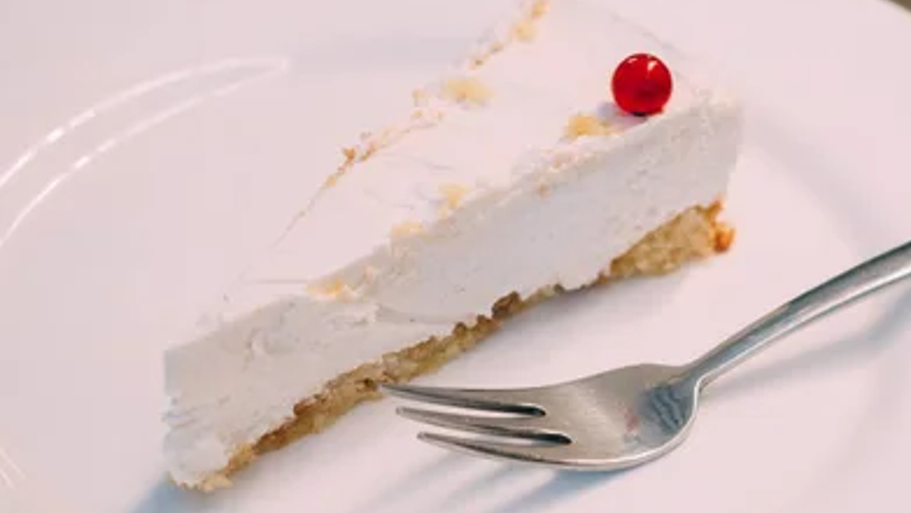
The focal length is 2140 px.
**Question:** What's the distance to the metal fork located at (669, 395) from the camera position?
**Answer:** 33.0 centimeters

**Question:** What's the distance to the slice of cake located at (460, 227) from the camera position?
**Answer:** 34.5 centimeters

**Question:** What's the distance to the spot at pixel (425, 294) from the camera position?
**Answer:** 34.4 centimeters

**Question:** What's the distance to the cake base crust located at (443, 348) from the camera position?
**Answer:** 35.2 centimeters

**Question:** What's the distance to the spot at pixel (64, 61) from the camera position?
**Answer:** 37.6 centimeters

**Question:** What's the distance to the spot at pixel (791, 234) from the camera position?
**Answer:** 36.7 centimeters

